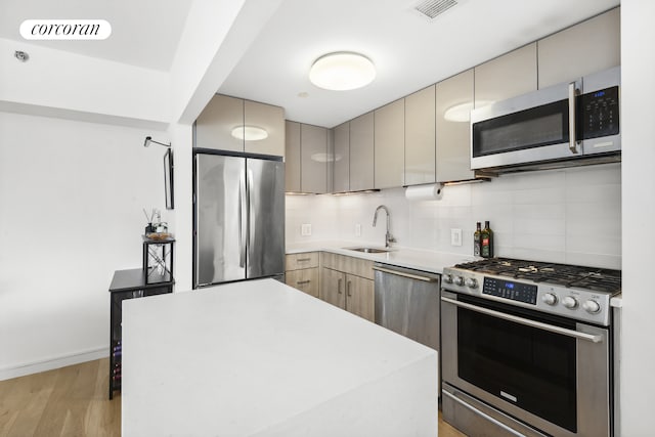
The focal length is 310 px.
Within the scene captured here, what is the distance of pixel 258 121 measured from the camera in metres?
2.91

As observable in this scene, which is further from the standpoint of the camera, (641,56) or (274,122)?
(274,122)

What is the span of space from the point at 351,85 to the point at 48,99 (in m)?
2.11

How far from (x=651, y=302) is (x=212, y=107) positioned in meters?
2.96

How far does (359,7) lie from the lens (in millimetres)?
1615

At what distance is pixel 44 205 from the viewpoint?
8.30 feet

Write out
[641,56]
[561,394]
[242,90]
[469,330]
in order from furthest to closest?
1. [242,90]
2. [469,330]
3. [561,394]
4. [641,56]

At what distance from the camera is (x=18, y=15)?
1.82m

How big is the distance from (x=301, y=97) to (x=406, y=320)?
2081 mm

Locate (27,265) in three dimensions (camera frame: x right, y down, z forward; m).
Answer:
(-2.39, 0.37, 2.49)

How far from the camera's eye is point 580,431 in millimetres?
1413

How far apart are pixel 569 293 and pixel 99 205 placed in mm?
3385

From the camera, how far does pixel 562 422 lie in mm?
1469

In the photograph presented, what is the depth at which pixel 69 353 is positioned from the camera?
2.62 m

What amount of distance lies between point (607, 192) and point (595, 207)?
0.33 ft

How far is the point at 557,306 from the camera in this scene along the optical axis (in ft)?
4.82

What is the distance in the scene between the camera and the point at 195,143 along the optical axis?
259 cm

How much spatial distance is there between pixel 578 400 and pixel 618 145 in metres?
1.20

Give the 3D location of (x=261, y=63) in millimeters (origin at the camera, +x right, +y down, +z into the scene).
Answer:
(-463, -1085, 2199)

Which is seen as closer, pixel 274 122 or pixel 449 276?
pixel 449 276

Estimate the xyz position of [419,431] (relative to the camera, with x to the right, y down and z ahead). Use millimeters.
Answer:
(197, 457, 673)

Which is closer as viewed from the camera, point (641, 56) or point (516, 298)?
point (641, 56)

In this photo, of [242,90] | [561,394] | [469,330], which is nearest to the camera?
[561,394]
